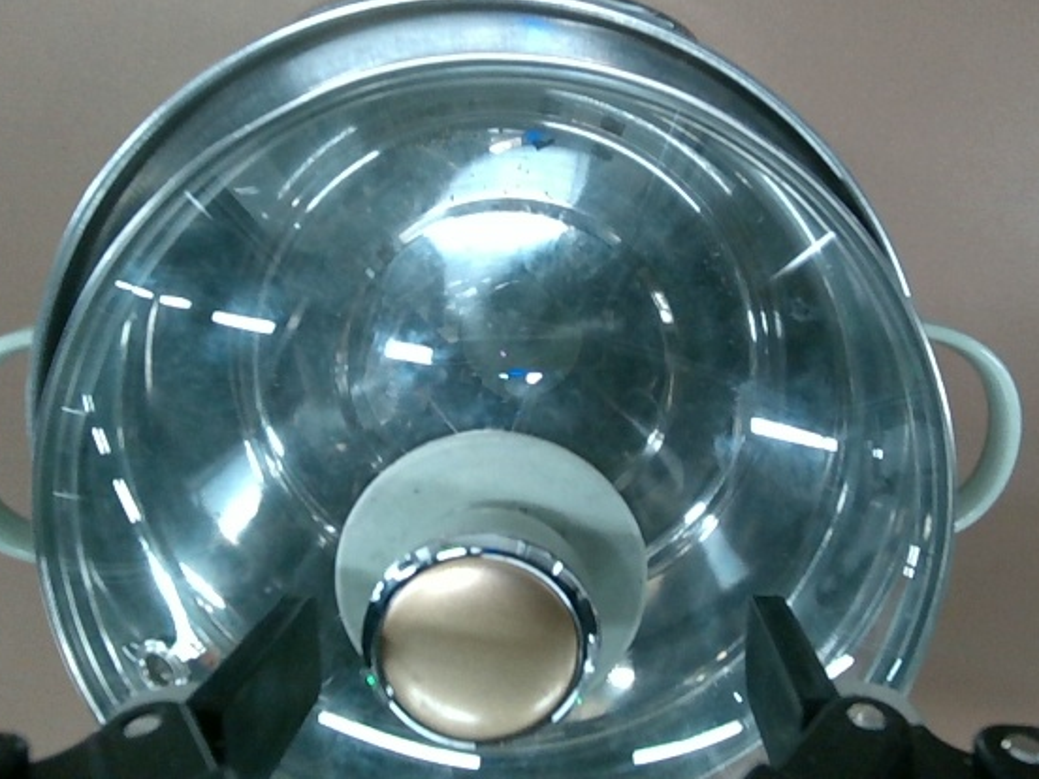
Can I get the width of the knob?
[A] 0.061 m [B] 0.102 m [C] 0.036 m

[A] 0.061 m

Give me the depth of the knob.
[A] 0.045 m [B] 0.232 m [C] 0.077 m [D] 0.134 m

[D] 0.134 m

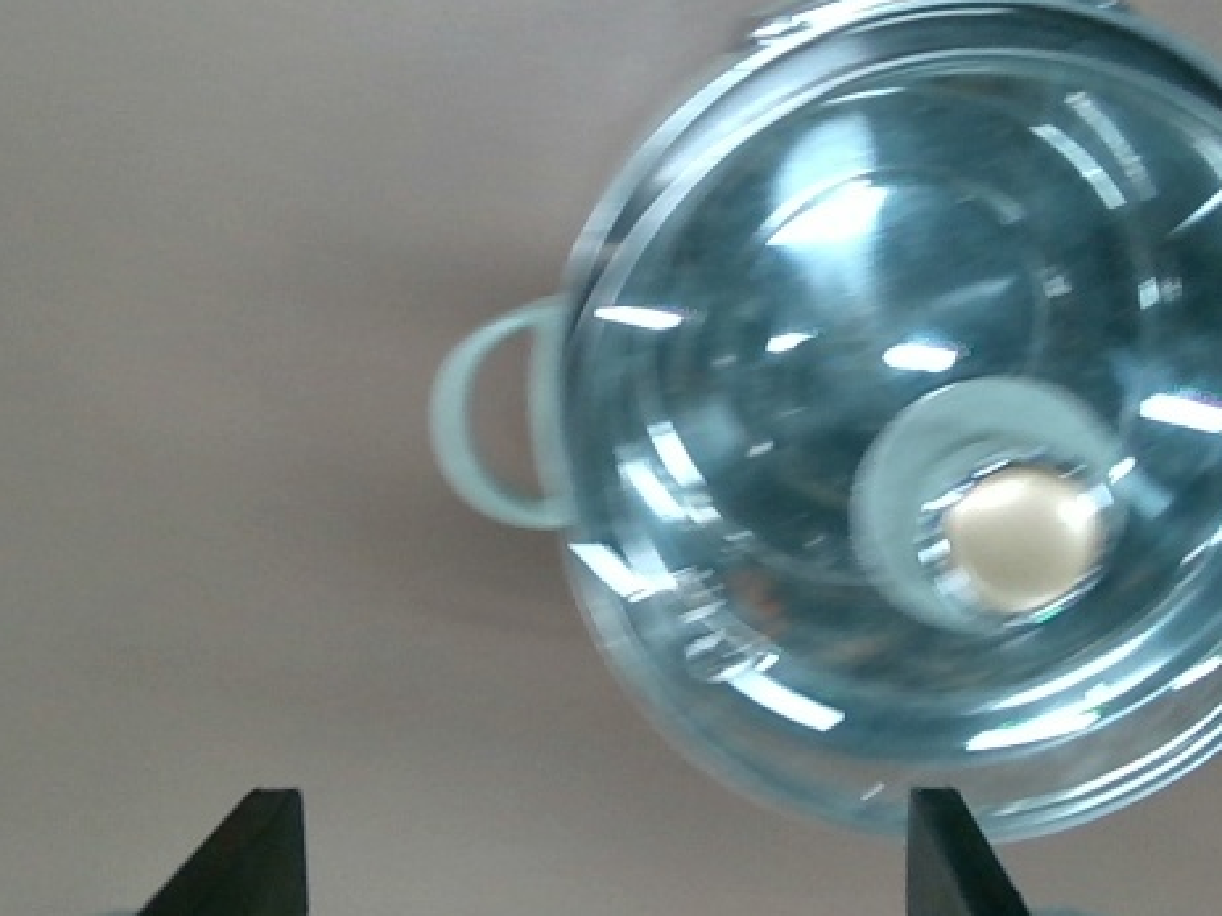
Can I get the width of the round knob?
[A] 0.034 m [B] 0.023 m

[A] 0.034 m

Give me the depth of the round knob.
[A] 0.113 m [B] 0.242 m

[B] 0.242 m

